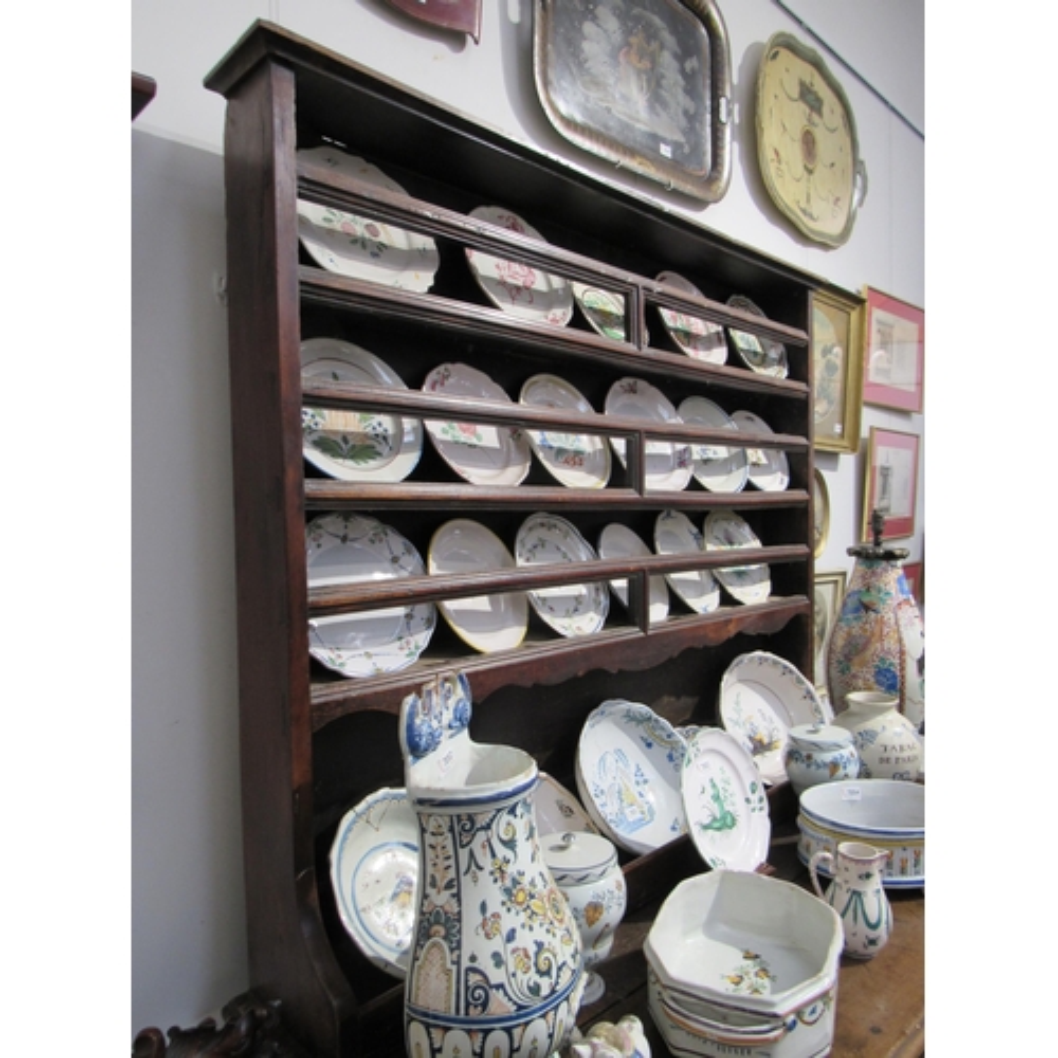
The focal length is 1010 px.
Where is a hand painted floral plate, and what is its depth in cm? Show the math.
Location: (365, 233)
Endpoints: (299, 153), (428, 288)
Span in pixels = sqrt((428 - 299)^2 + (288 - 153)^2) = 187 px
Real span ≈ 25.0 cm
Depth = focal length * real span / span in pixels = 1010 * 25.0 / 187 = 135.0 cm
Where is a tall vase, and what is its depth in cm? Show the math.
Location: (879, 631)
Endpoints: (874, 513), (900, 712)
Span in pixels = sqrt((900 - 874)^2 + (712 - 513)^2) = 201 px
Real span ≈ 39.8 cm
Depth = focal length * real span / span in pixels = 1010 * 39.8 / 201 = 200.0 cm
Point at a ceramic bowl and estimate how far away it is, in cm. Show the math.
Location: (631, 775)
Endpoints: (614, 699), (650, 851)
Span in pixels = sqrt((650 - 614)^2 + (851 - 699)^2) = 156 px
Real span ≈ 24.4 cm
Depth = focal length * real span / span in pixels = 1010 * 24.4 / 156 = 158.0 cm
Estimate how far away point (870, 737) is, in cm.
173.2
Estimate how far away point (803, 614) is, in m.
1.95
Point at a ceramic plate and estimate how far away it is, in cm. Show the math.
Location: (379, 877)
Endpoints: (377, 792), (381, 968)
Span in pixels = sqrt((381 - 377)^2 + (968 - 792)^2) = 176 px
Real span ≈ 21.8 cm
Depth = focal length * real span / span in pixels = 1010 * 21.8 / 176 = 125.1 cm
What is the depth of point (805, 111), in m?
2.40
